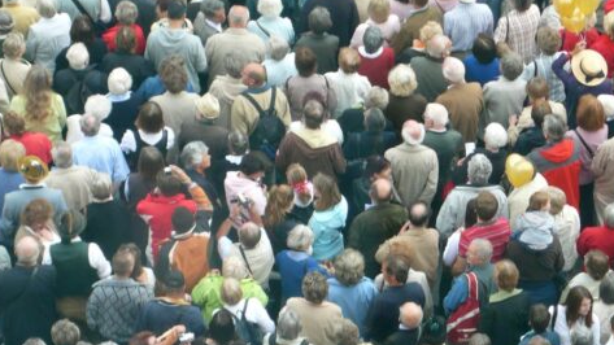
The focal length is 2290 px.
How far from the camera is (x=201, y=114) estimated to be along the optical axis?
19972 mm

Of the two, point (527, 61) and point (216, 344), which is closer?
point (216, 344)

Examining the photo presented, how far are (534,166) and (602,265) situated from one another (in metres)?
1.70

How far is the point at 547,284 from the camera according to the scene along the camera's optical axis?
18579 millimetres

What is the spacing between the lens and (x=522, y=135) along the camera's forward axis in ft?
65.9

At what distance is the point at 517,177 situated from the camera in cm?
1906

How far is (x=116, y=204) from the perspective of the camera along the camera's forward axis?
62.1 feet

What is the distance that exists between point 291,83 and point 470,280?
326 cm

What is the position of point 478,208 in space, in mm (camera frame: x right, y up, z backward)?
(1389, -289, -18504)

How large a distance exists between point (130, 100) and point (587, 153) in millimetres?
4077

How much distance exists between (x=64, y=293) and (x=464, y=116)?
417cm

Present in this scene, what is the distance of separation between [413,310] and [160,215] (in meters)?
2.32

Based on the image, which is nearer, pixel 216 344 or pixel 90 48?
pixel 216 344

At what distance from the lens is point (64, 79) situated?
21.0 metres

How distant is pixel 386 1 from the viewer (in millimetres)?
21333

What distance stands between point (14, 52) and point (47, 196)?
2.04 metres

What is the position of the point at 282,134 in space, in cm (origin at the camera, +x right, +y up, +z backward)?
(-22, 34, -2044)

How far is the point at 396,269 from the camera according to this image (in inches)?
709

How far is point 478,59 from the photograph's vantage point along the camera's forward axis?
20.9 metres

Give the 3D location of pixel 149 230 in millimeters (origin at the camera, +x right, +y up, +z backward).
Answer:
(-1283, -473, -18765)
